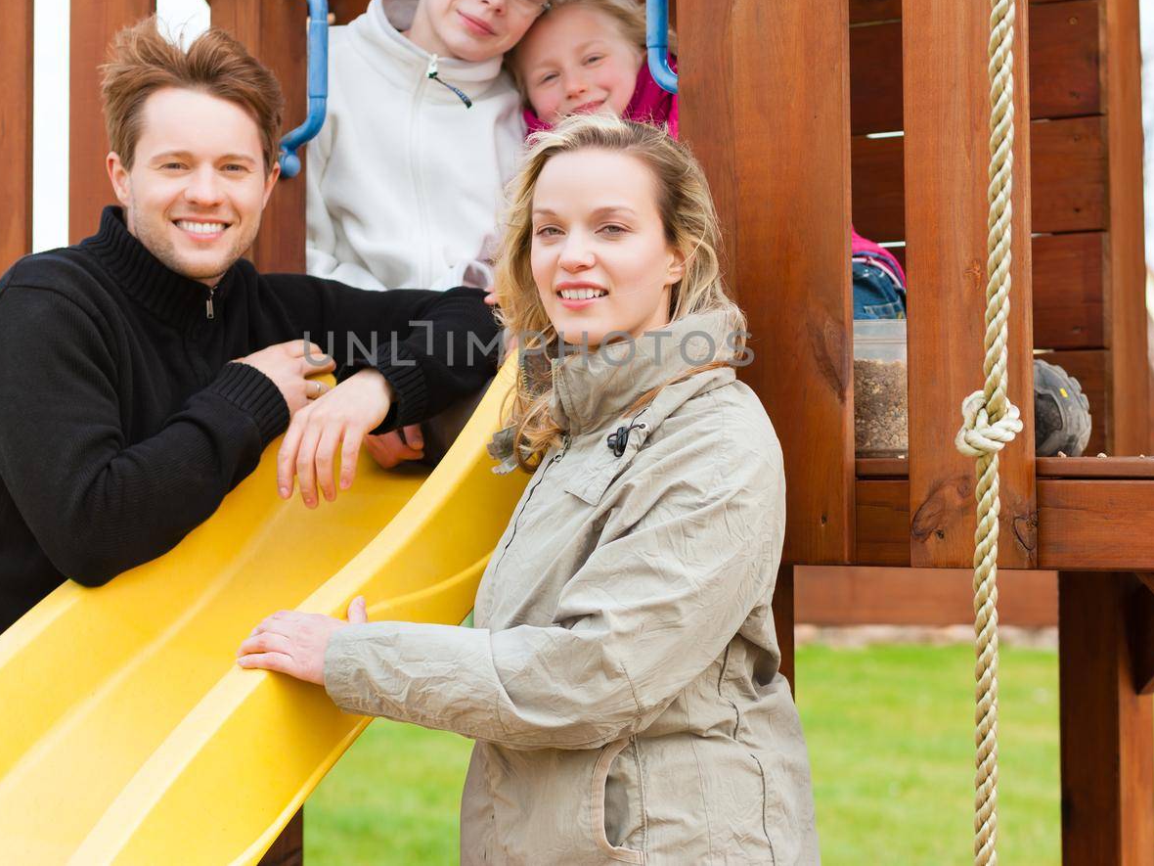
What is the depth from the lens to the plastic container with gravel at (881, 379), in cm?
249.2
